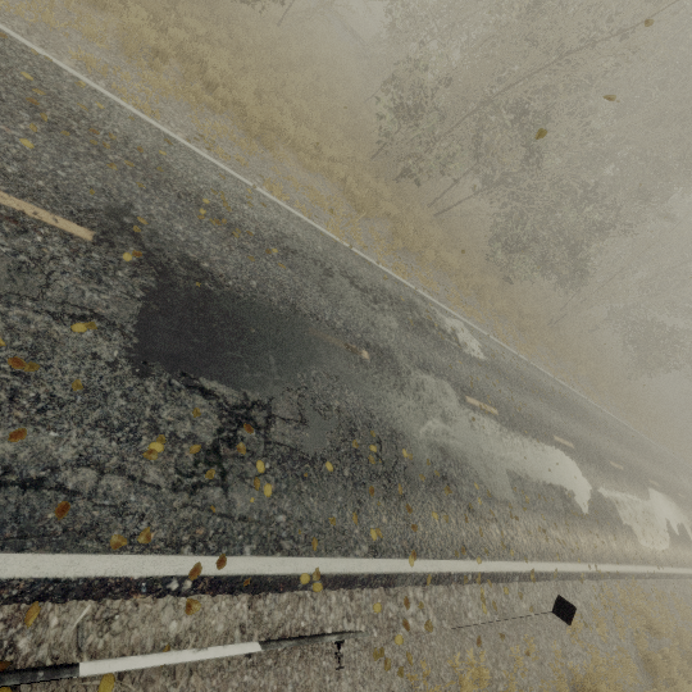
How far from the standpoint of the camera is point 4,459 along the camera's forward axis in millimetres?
3463

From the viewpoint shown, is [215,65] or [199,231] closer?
[199,231]

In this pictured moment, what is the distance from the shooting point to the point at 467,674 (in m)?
6.03

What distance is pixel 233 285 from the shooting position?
6.45m

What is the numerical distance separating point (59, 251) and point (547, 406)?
578 inches

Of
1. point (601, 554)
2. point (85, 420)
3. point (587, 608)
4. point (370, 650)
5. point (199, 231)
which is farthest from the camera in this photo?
point (601, 554)

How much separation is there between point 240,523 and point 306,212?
7667 mm

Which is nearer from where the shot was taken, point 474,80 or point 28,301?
point 28,301

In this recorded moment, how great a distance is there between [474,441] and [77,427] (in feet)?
25.7

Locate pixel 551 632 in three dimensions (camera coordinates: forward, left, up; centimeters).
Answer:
(810, -393, -545)

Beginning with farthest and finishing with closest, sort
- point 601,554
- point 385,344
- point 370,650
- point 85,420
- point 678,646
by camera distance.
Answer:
point 678,646, point 601,554, point 385,344, point 370,650, point 85,420

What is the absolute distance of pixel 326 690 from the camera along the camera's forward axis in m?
4.59

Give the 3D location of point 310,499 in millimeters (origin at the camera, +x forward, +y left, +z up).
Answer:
(5476, 465, -2004)

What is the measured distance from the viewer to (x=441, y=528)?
23.2 feet

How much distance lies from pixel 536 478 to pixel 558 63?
12.5m

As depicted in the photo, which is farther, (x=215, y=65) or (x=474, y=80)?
(x=474, y=80)

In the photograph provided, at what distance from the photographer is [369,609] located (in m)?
5.46

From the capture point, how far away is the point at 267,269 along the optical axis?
7290 millimetres

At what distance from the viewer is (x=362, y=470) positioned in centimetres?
640

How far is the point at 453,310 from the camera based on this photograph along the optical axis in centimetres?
1346

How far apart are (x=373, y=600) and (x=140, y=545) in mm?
3205

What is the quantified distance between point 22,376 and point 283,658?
3.88 m
